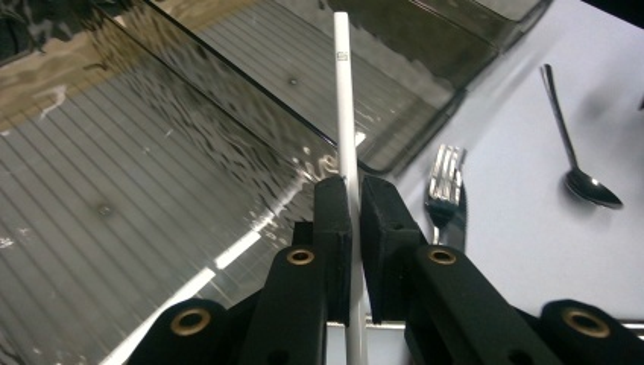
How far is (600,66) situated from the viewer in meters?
0.363

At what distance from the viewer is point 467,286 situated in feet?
0.201

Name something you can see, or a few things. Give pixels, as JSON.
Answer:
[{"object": "stick", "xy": [345, 120]}]

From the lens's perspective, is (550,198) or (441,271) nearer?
(441,271)

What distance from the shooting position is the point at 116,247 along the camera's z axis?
0.208 metres

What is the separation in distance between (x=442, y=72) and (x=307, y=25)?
14.6 cm

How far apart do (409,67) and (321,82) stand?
83mm

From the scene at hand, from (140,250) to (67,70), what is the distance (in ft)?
0.547

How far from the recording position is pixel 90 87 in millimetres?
266

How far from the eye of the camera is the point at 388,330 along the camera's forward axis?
0.671ft

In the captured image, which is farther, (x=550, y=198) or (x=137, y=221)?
(x=550, y=198)

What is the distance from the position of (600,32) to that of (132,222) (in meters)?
0.535

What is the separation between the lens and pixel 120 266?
0.666ft

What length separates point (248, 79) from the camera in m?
0.193

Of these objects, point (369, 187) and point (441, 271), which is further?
point (369, 187)

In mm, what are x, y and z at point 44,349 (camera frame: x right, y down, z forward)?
(-151, 91, 179)

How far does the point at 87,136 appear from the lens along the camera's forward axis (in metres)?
0.244

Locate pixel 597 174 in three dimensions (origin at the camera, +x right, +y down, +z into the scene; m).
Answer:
(0.244, -0.008, 0.289)
